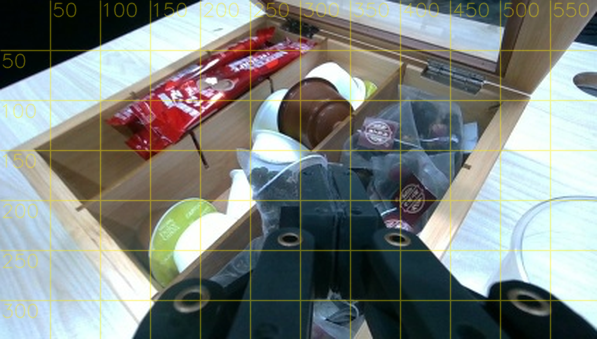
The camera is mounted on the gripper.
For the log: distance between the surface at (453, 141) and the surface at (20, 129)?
about 41 cm
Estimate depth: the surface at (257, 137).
about 21 cm
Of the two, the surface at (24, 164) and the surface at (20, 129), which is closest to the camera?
the surface at (24, 164)
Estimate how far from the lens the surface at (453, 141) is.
about 18 cm
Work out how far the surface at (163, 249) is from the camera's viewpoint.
about 16 cm
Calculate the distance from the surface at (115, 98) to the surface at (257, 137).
about 10 cm
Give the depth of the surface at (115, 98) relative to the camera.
about 21 cm
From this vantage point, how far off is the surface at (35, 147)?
about 18 cm
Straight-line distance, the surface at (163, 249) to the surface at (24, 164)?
about 10 cm
